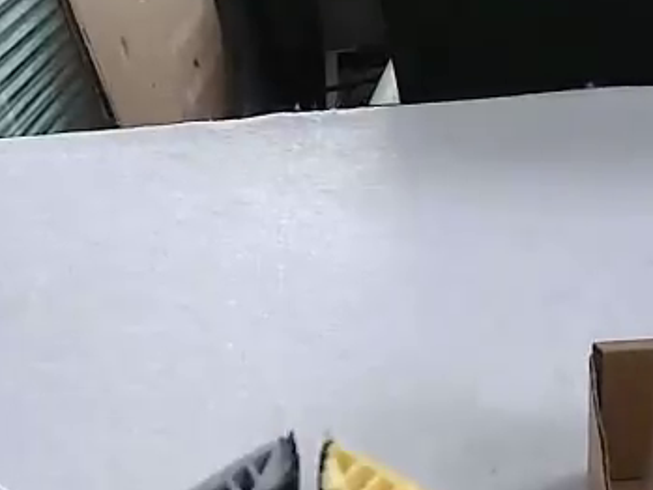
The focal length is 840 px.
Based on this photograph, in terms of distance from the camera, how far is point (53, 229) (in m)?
0.415

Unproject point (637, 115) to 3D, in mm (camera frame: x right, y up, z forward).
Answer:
(149, 62, 405)

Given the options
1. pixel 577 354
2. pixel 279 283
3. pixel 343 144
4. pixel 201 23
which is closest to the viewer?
pixel 577 354

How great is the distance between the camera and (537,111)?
16.74 inches

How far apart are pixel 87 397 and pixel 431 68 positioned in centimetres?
38.4

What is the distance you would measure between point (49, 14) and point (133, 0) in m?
0.179

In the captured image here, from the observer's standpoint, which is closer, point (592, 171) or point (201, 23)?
point (592, 171)

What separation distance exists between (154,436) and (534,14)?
39.5 centimetres

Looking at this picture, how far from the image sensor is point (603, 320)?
297mm

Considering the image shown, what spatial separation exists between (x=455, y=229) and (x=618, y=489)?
0.147 metres

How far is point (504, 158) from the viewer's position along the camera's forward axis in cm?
39.6

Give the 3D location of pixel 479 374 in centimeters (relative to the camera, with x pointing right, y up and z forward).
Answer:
(5.3, -4.5, 28.5)

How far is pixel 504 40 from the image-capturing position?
1.889 feet

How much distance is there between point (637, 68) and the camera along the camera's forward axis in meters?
0.553

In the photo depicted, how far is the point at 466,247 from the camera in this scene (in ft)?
1.133

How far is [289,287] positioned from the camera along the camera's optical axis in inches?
13.61

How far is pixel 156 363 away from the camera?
32.1cm

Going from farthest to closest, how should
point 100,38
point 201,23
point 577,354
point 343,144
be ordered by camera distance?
point 201,23, point 100,38, point 343,144, point 577,354

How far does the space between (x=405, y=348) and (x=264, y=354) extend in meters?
0.053

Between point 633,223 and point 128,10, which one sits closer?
point 633,223

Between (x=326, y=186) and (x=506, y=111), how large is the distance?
103mm

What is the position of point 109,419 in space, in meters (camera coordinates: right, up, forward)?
(-0.077, -0.062, 0.300)

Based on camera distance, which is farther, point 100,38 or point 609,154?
point 100,38
